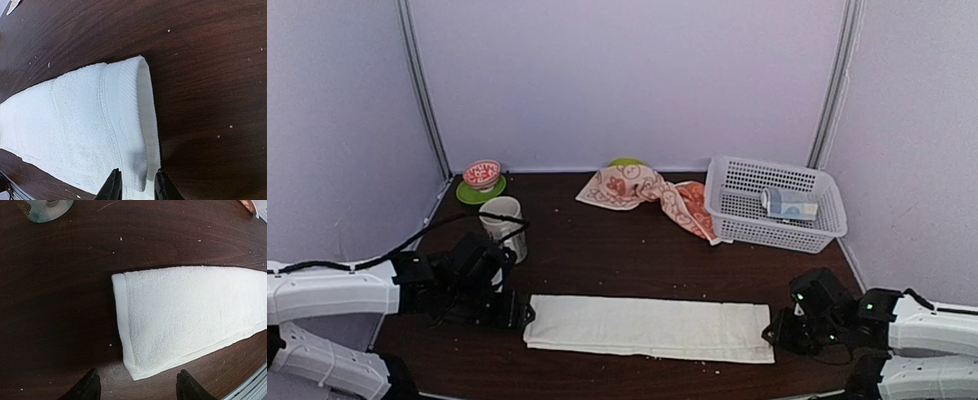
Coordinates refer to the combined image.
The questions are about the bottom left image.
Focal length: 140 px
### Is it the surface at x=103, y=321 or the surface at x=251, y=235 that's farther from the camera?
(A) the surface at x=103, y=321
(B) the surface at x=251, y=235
B

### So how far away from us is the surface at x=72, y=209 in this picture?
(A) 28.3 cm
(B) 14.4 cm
B

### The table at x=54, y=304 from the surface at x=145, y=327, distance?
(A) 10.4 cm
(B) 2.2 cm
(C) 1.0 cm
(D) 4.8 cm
A

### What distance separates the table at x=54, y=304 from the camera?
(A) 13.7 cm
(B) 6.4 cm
A

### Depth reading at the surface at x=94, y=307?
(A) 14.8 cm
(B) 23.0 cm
A

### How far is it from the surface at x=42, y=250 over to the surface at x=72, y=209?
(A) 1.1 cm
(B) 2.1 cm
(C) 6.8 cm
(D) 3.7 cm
C

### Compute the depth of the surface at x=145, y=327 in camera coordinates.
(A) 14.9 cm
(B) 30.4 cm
A

